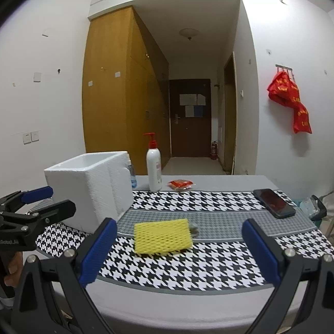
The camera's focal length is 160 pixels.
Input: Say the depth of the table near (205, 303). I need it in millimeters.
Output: 149 mm.
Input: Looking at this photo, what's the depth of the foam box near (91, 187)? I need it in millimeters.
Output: 268 mm.
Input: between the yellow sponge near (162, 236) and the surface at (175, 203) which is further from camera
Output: The surface at (175, 203).
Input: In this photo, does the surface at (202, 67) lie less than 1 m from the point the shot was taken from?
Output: No.
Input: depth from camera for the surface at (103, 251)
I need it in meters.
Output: 0.08 m.
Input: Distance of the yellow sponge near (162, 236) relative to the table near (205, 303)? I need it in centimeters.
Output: 14 cm.
